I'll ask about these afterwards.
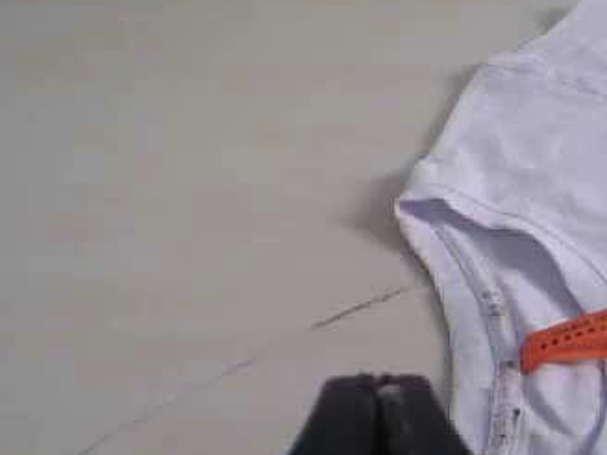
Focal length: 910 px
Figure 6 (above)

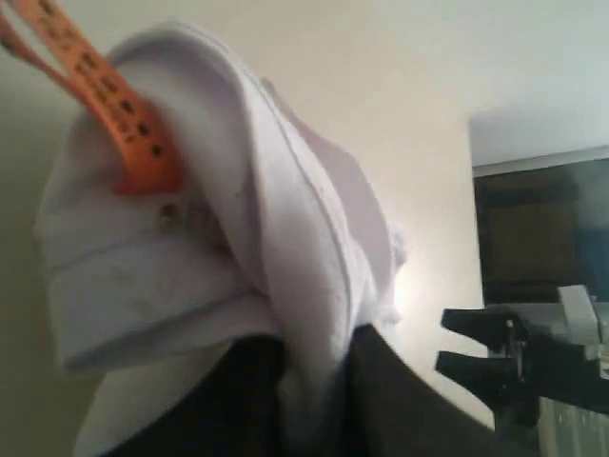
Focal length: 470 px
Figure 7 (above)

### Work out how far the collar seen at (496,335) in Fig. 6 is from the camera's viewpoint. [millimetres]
374 millimetres.

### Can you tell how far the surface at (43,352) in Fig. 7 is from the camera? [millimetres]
228 millimetres.

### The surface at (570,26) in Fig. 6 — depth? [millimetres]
608 millimetres.

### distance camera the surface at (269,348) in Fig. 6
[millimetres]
373 millimetres.

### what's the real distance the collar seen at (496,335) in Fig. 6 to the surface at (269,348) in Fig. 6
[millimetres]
94 millimetres.

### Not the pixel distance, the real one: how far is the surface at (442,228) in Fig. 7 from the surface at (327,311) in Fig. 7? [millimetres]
754 millimetres.

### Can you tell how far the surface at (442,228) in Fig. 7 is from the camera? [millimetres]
809 millimetres.

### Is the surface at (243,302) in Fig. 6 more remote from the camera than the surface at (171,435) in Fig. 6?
Yep.

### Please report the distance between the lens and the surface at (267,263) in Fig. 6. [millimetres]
417 millimetres.

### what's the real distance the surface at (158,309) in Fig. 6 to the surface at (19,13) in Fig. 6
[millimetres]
332 millimetres.

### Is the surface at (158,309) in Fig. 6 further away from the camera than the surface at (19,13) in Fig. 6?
Nope.

